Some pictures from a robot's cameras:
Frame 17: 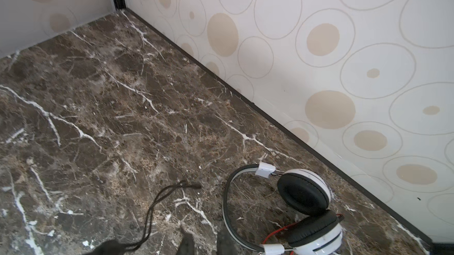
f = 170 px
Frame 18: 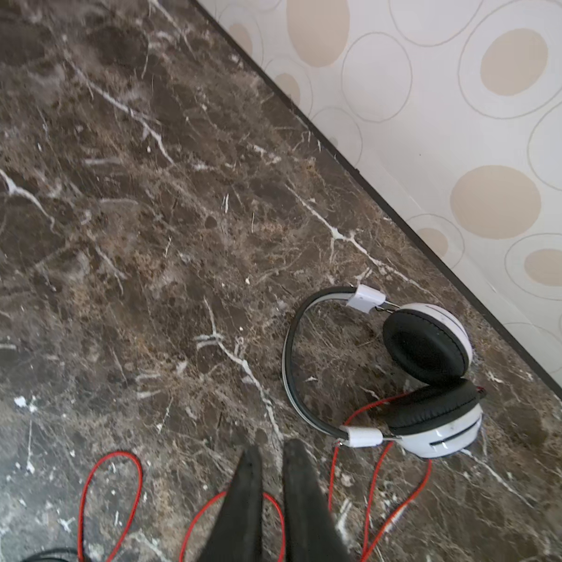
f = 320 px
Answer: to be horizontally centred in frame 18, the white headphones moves left.
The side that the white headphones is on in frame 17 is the right.
